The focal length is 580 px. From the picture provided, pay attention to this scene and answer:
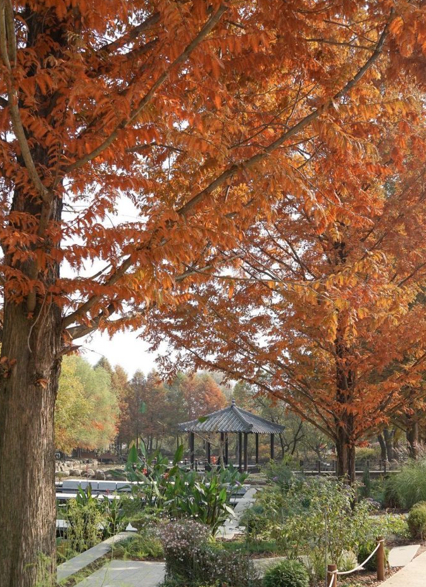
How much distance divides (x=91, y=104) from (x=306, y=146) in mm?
2441

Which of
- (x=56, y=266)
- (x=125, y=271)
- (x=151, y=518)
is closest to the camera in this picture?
(x=125, y=271)

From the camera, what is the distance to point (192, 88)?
428 centimetres

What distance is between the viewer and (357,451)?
116 ft

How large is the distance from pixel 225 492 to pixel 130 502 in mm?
1516

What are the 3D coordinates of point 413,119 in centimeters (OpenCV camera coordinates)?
(177, -153, 515)

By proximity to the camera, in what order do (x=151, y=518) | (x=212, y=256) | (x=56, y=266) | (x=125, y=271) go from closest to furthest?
(x=125, y=271)
(x=56, y=266)
(x=212, y=256)
(x=151, y=518)

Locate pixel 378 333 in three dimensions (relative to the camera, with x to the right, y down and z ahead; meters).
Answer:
(2.48, 0.60, 8.77)

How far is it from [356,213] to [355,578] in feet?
13.8

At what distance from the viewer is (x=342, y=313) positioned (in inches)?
235

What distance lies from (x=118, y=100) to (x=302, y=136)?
2399mm

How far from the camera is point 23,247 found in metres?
4.17

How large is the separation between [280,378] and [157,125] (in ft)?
19.9

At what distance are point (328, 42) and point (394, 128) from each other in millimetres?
4280

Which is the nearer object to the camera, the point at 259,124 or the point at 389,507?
the point at 259,124

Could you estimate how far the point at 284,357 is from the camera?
926 cm

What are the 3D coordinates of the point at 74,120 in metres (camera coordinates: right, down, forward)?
(-1.02, -1.27, 4.29)

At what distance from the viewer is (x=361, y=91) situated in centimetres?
469

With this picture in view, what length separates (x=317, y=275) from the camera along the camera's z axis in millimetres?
8141

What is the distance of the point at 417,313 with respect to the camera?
8.54 m

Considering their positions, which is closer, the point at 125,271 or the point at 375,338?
the point at 125,271

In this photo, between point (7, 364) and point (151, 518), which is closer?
point (7, 364)

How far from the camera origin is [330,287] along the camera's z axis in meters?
5.14
